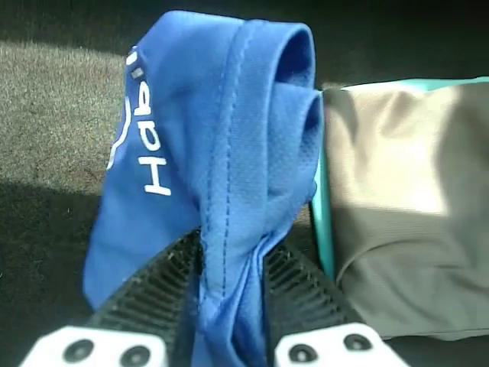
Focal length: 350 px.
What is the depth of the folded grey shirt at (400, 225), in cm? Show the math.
Actual size ≈ 15.8 cm
Edges: (400, 80), (400, 336)
Apparent size = 336 - 80 = 256 px
Distance = focal length · actual size / apparent size = 350 · 15.8 / 256 = 21.6 cm
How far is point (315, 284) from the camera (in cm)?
9.8
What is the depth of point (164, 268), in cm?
10.3
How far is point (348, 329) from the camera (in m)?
0.079
